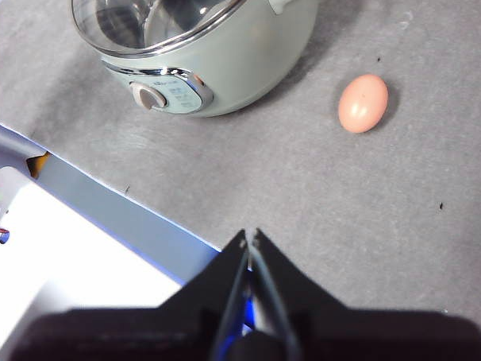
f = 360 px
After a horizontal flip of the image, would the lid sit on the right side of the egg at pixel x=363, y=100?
Yes.
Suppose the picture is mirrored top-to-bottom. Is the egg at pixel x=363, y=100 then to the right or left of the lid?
Right.
